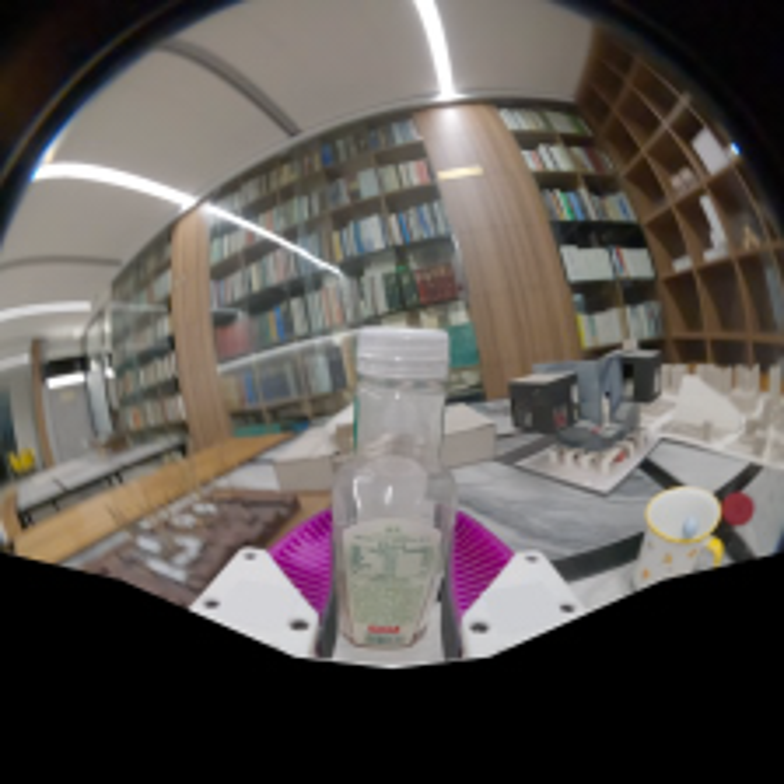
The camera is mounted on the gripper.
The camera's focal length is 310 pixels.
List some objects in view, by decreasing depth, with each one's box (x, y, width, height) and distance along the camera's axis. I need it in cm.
1. wooden bookshelf: [206, 116, 263, 308]; 220.5 cm
2. black box: [511, 371, 67, 63]; 49.5 cm
3. black box: [623, 350, 39, 52]; 43.9 cm

